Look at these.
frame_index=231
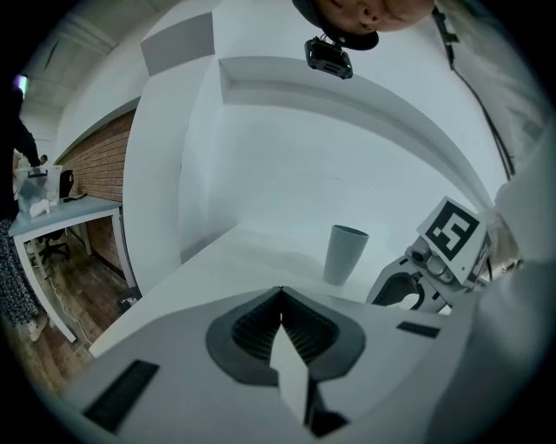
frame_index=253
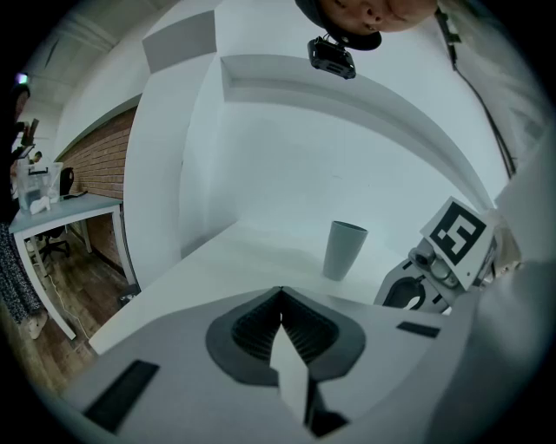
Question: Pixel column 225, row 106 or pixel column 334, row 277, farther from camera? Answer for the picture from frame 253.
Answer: pixel column 225, row 106

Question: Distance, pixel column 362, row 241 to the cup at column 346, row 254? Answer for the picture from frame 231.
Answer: 3.9 cm

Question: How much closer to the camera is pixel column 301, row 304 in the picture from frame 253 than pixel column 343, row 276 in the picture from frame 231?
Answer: 16.1 cm

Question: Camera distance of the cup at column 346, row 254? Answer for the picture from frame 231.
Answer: 22.8 cm

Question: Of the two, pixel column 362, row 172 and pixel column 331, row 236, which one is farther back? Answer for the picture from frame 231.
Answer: pixel column 362, row 172

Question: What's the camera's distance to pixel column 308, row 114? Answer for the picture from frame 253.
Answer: 46.2 cm

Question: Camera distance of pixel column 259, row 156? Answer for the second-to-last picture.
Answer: 51.0 cm

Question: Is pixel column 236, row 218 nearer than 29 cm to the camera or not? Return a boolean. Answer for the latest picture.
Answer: false

